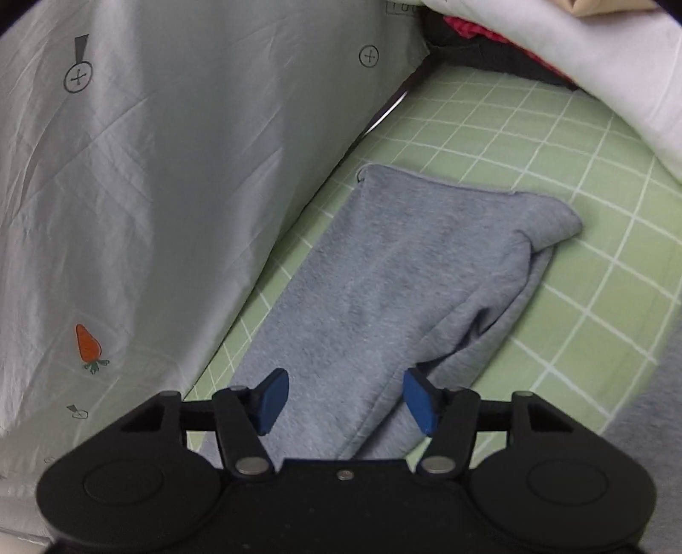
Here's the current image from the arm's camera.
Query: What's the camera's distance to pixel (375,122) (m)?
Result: 0.321 m
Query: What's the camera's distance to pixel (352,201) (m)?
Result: 0.276 m
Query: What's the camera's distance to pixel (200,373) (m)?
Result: 0.328 m
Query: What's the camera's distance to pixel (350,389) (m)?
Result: 0.191 m
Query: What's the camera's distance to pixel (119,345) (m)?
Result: 0.302 m
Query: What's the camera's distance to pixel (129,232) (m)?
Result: 0.243 m
